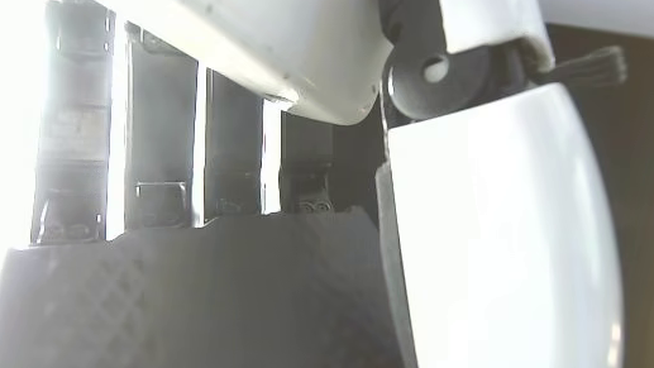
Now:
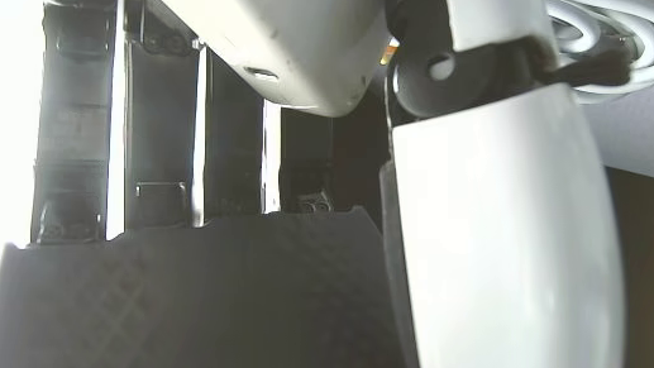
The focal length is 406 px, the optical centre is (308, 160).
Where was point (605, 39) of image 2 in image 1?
out of view
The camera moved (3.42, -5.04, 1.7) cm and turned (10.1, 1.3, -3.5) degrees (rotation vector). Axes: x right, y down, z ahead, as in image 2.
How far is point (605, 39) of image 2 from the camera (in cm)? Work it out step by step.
Match in image 1: out of view, so can't triangulate
Depth by eye ≈ 19.7 cm
